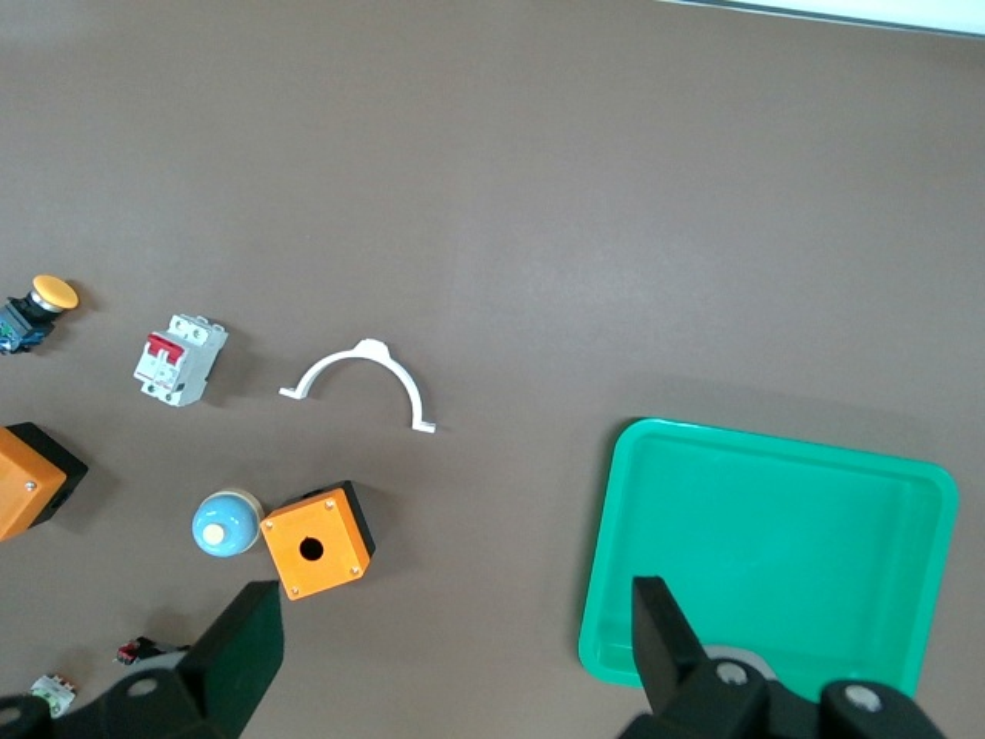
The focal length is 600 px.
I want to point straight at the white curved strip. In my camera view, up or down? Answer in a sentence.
To face the white curved strip head-on, the arm should shift in its camera frame up.

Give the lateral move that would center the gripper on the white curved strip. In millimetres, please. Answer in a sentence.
Relative to the jaws, the side-to-side position of the white curved strip is 104mm left.

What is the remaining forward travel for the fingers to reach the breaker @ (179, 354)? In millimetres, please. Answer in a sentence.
Projected onto the approach axis, the distance from the fingertips to the breaker @ (179, 354) comes to 358mm.

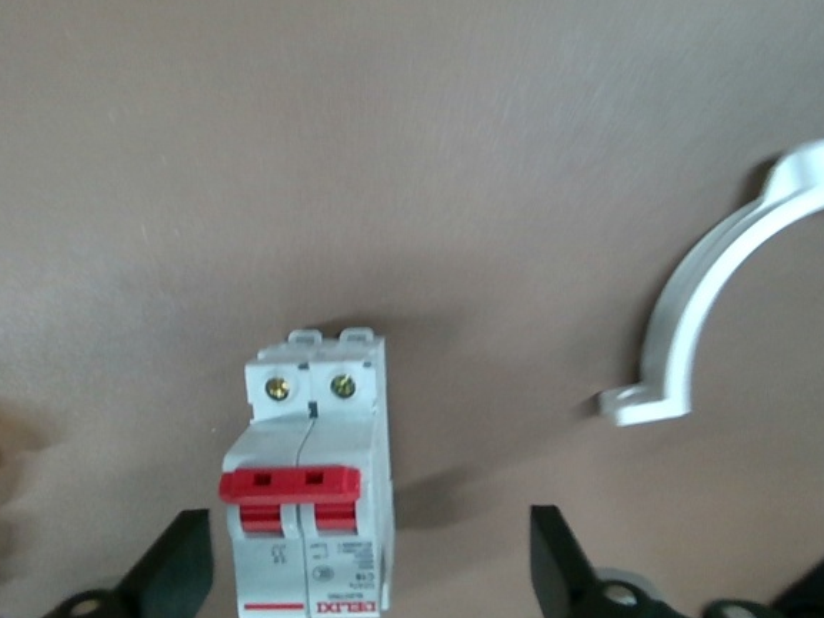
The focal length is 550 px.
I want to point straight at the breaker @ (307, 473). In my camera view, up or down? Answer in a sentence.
To face the breaker @ (307, 473) head-on, the arm should shift in its camera frame up.

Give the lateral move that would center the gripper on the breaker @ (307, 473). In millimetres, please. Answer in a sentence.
Relative to the jaws, the side-to-side position of the breaker @ (307, 473) is 12mm left.

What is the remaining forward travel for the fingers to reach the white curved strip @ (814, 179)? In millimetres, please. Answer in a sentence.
Projected onto the approach axis, the distance from the fingertips to the white curved strip @ (814, 179) comes to 11mm.

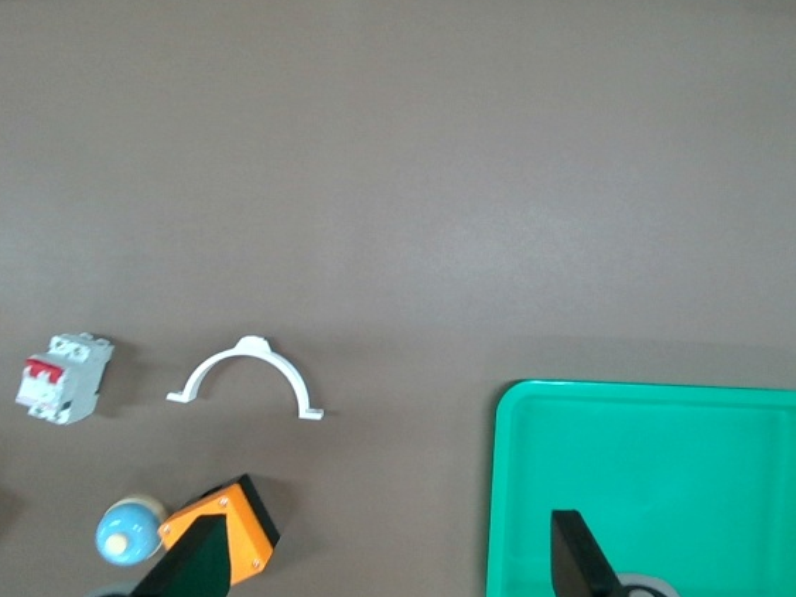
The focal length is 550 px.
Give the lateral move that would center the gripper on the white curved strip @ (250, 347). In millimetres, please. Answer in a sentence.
Relative to the jaws, the side-to-side position of the white curved strip @ (250, 347) is 158mm left.

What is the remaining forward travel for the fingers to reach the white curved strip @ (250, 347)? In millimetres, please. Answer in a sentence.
Projected onto the approach axis, the distance from the fingertips to the white curved strip @ (250, 347) comes to 376mm.

